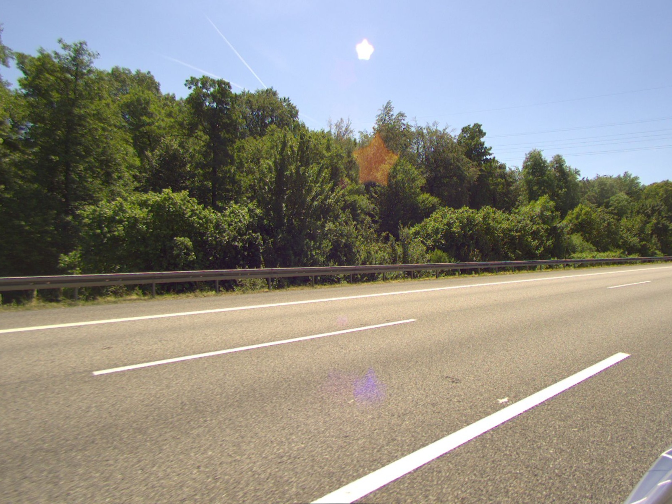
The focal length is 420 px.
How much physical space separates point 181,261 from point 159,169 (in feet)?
70.4

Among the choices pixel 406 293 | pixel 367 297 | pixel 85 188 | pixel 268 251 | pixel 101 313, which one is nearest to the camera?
pixel 101 313

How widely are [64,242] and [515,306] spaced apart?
2870cm

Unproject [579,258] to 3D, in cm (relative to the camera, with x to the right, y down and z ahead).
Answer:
(1889, 49, 3216)

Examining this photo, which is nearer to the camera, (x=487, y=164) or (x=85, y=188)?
(x=85, y=188)

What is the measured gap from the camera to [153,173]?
35.7m

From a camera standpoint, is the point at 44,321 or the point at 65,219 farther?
the point at 65,219

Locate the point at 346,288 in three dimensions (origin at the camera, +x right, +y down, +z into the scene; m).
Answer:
(0.38, 1.26, 15.08)

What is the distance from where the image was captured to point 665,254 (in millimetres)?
56178

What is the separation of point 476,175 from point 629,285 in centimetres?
5207

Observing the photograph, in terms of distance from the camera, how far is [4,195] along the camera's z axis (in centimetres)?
2470

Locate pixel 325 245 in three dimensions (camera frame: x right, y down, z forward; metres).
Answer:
(-0.52, -0.34, 20.76)

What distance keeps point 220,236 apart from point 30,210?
1682 centimetres

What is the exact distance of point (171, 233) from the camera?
1750cm

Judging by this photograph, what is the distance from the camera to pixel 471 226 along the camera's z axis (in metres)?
29.9

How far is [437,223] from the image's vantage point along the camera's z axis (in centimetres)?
2942

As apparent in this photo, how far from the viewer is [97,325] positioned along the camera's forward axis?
7.94m

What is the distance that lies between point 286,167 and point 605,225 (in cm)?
3910

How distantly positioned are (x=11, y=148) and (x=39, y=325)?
34.1 meters

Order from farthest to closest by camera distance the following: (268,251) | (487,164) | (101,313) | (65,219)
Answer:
(487,164) → (65,219) → (268,251) → (101,313)

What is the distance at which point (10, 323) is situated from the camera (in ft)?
26.9

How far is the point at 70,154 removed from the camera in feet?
96.6

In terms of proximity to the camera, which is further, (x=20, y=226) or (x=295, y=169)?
(x=20, y=226)
